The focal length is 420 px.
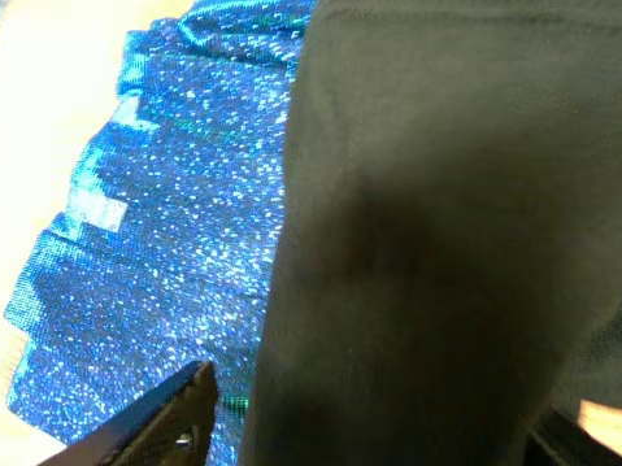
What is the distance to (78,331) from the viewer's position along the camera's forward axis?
0.167 meters

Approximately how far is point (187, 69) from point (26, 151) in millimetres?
170

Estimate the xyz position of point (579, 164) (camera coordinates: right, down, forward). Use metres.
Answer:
(0.081, -0.021, 0.120)

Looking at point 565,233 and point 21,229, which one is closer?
point 565,233

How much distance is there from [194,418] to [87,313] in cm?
10.0

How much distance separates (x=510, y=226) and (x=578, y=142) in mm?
35

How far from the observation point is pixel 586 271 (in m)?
0.115

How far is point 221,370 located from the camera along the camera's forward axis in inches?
6.10

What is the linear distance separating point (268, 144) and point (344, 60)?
42mm

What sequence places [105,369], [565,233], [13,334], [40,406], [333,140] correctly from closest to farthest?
[565,233], [333,140], [105,369], [40,406], [13,334]

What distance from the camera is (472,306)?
0.111 meters

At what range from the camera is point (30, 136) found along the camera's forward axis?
28.4cm

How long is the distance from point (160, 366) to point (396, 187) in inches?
4.24

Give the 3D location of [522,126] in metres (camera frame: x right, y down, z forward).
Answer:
(0.064, -0.032, 0.122)

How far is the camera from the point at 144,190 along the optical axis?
17.2 centimetres

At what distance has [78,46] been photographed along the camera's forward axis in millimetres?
285

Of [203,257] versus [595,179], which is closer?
[595,179]

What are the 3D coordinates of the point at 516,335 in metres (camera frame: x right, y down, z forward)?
(0.054, 0.027, 0.106)

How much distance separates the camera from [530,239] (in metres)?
0.115

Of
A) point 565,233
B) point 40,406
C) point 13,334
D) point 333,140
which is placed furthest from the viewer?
point 13,334

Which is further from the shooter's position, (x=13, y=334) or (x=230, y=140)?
(x=13, y=334)

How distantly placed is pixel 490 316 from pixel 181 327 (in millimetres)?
108

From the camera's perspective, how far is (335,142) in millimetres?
142
